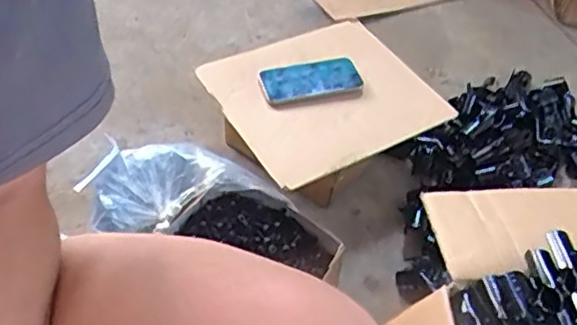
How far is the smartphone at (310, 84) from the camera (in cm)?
91.0
